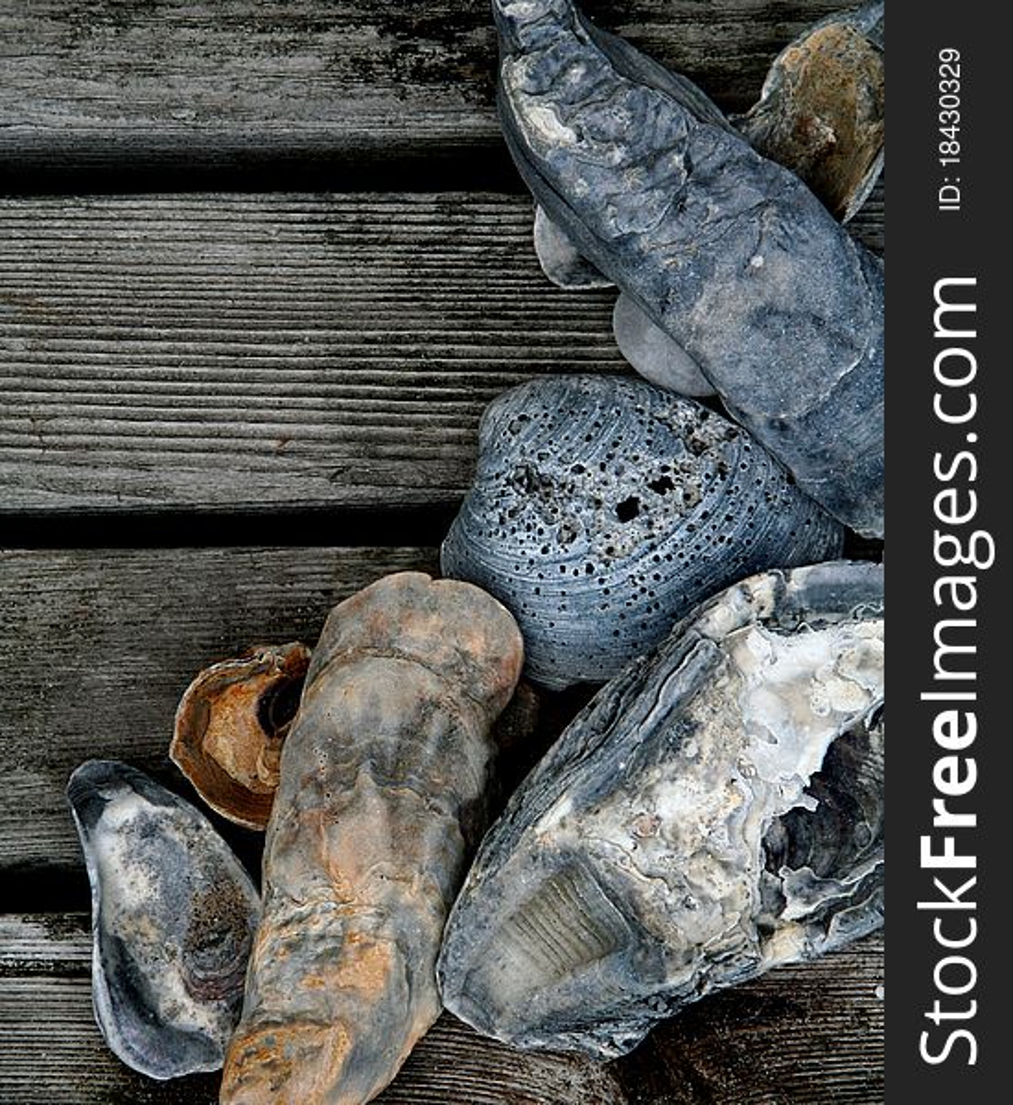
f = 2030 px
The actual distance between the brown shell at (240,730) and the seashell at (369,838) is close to 5.2 cm.
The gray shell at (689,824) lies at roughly 44.2 cm from the camera.
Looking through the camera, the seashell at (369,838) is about 46.0 cm away.
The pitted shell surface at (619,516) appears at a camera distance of 47.1 cm.
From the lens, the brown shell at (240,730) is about 49.4 cm away.
